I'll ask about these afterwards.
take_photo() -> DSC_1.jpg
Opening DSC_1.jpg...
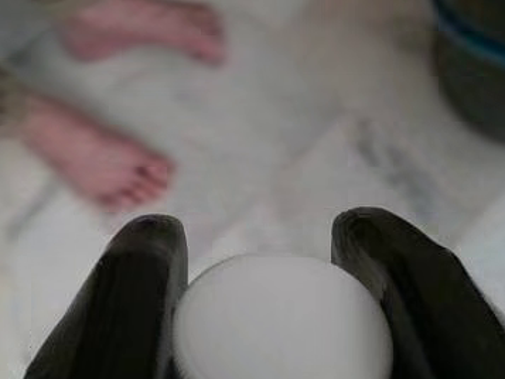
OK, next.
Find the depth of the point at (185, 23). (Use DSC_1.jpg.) 69 cm
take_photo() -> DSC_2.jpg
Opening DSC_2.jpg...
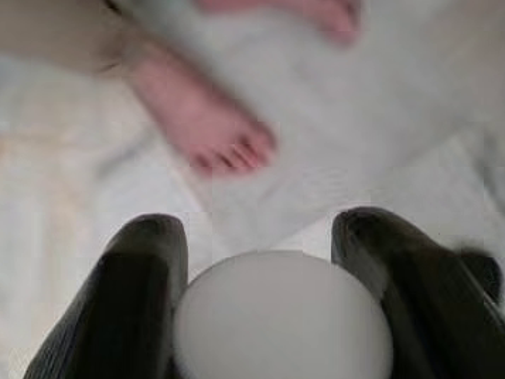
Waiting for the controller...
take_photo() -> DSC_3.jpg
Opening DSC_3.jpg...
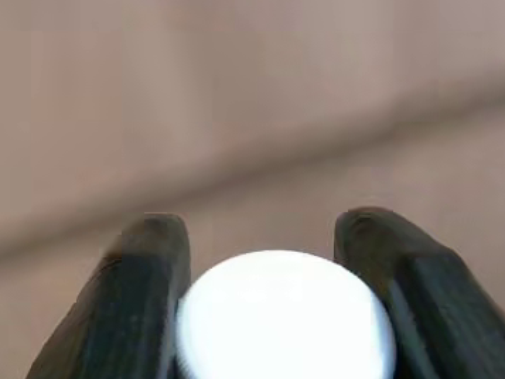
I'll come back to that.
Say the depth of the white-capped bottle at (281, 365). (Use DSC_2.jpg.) 7 cm
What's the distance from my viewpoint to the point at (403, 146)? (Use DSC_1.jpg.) 69 cm
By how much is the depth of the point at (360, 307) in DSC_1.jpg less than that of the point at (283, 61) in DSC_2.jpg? 62 cm
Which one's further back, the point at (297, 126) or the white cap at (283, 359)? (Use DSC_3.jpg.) The point at (297, 126)
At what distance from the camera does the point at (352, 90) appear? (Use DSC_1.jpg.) 70 cm
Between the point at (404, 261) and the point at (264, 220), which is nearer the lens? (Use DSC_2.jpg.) The point at (404, 261)
